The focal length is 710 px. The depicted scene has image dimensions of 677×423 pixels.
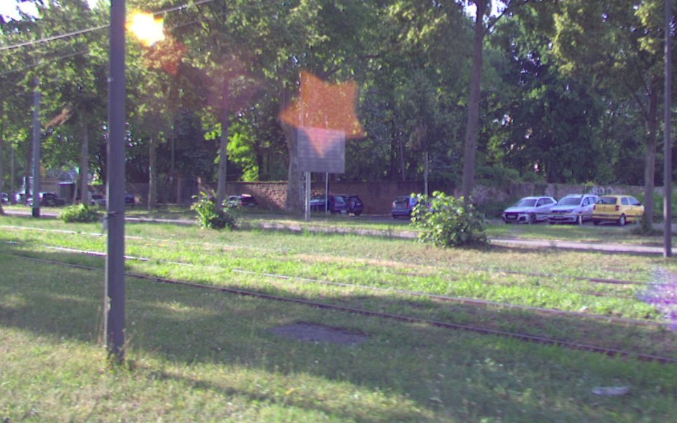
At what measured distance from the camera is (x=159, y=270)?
1307 centimetres

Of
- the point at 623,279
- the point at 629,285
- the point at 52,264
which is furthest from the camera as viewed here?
the point at 52,264

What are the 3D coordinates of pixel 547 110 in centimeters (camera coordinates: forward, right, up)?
(6475, 1977, 928)

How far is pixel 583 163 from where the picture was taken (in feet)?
210

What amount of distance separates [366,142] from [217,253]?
1649 inches

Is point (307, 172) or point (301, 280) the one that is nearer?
point (301, 280)

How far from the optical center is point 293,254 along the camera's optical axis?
16715mm

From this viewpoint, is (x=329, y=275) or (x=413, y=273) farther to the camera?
(x=413, y=273)

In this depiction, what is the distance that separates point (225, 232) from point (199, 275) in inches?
444

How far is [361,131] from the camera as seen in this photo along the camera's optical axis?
57.5m

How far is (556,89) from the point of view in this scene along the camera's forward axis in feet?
215

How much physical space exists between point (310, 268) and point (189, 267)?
218 centimetres

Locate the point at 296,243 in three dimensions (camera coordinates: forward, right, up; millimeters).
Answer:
(19141, -1073, -821)

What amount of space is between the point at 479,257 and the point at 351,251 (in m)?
3.41

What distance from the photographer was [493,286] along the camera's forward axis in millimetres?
10382

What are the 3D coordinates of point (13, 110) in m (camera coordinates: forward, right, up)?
(37.46, -16.28, 5.02)

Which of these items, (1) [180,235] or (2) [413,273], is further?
(1) [180,235]

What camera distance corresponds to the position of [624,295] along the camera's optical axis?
928 cm

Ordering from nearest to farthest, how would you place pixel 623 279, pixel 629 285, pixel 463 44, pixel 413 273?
pixel 629 285 < pixel 623 279 < pixel 413 273 < pixel 463 44

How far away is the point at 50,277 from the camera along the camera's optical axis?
12206mm

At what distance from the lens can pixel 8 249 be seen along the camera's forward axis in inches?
713

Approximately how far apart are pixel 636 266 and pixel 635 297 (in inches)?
162

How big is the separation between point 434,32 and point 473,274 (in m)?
6.35
